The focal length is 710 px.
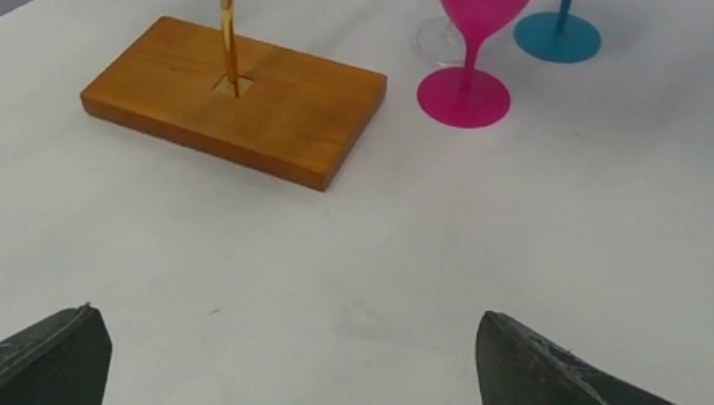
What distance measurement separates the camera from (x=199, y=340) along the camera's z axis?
421mm

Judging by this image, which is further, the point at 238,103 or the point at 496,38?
the point at 496,38

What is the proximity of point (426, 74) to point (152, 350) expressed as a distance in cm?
32.7

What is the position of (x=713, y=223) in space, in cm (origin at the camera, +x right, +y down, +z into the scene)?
(24.4, 1.5, 50.0)

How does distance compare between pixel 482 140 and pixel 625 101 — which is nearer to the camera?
pixel 482 140

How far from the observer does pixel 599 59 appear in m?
0.62

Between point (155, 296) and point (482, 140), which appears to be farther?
point (482, 140)

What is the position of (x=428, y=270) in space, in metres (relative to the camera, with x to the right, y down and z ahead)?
(0.046, 0.045, 0.463)

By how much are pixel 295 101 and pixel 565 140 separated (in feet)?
0.68

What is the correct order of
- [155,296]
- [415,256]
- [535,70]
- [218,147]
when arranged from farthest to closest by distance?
[535,70] → [218,147] → [415,256] → [155,296]

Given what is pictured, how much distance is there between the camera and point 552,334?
0.43 m

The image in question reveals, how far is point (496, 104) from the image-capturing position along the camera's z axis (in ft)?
1.89

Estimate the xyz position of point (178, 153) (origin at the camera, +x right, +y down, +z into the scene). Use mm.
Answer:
(-136, -37, 529)

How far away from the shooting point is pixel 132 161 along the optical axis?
523mm

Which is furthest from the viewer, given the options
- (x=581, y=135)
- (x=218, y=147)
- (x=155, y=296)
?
(x=581, y=135)

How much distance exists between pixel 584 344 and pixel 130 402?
0.27 m

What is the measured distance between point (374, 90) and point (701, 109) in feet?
0.86

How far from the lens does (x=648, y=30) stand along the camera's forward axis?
25.77 inches

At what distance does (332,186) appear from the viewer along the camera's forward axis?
511 mm

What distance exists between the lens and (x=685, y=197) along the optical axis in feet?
1.69

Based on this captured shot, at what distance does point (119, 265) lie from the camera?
0.46 m

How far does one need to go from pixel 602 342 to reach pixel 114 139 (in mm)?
377

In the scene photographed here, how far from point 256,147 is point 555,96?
250 millimetres
